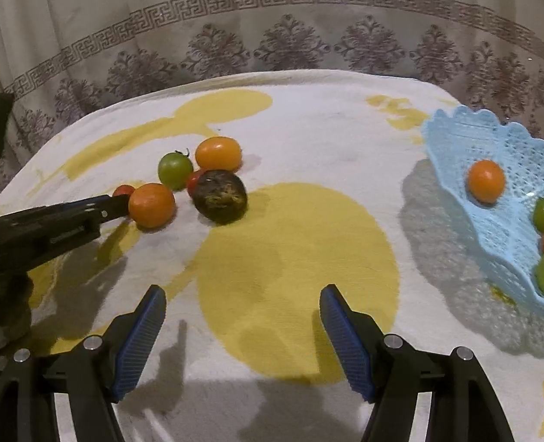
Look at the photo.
Say the depth of the spot at pixel (351,150). Give it in cm. Roughly is fine. Number only. 24
Give me the depth of the blue basket at (456,145). Give it in cm. Roughly is fine. Number only. 19
What's the length of the vector from the spot at pixel (319,210) to the blue basket at (456,145) in cm? Roughly is fine. Number only. 14
So how far away from us is the spot at pixel (303,184) in this picture in cm? Roughly is fine. Number only. 22
depth of the spot at pixel (294,236) relative to the spot at pixel (329,356), how much more
Give it in cm. Roughly is fine. Number only. 6
